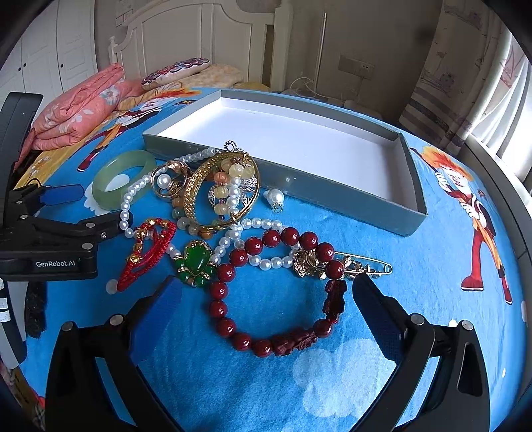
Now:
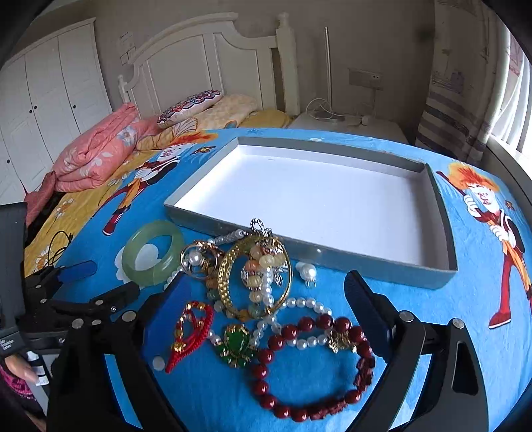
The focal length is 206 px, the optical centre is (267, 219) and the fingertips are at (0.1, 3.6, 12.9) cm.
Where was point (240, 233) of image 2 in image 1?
[212, 150]
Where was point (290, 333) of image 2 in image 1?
[253, 247]
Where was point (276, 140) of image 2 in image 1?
[259, 96]
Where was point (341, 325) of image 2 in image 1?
[307, 241]
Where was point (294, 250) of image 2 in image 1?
[264, 175]
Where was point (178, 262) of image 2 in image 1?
[148, 181]
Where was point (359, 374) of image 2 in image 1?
[329, 299]
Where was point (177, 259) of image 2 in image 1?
[147, 177]
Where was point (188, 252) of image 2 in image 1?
[159, 174]
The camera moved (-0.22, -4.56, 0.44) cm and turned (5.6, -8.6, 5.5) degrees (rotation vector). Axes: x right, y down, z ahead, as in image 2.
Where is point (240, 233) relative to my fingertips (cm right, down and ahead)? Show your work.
Match in image 1: (212, 150)
Lens distortion: small
With the camera's turn undone = (212, 150) rotated by (-5.6, 8.6, -5.5) degrees = (240, 177)
Disparity in y = 177 - 233 = -56 px
Pixels from centre = 177 - 219 = -42 px
Depth = (focal length * move down - pixels from centre * move ahead) / disparity = (206 * (-4.56) - (-42) * 0.44) / (-56) = (-939.36 - (-18.48)) / (-56) = -920.88 / (-56) = 16.4 cm
Right of the camera = (x - centre x) * depth / focal length = (240 - 267) * 16.4 / 206 = -2.1 cm
Down from the camera = (y - centre y) * depth / focal length = (233 - 219) * 16.4 / 206 = 1.1 cm
Offset = (right, down, depth) - fingertips = (-2.1, 1.1, 16.4) - (0.1, 3.6, 12.9) = (-2.2, -2.5, 3.5) cm
Between the fingers? no
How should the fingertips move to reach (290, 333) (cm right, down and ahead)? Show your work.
Match in image 1: (253, 247)
Lens distortion: too large to triangulate
Estimated depth ≈ 11.8 cm
Right of the camera ≈ 1.5 cm
Down from the camera ≈ 7.4 cm
Offset = (right, down, depth) - fingertips = (1.5, 7.4, 11.8) - (0.1, 3.6, 12.9) = (1.4, 3.8, -1.1) cm
Between the fingers? no
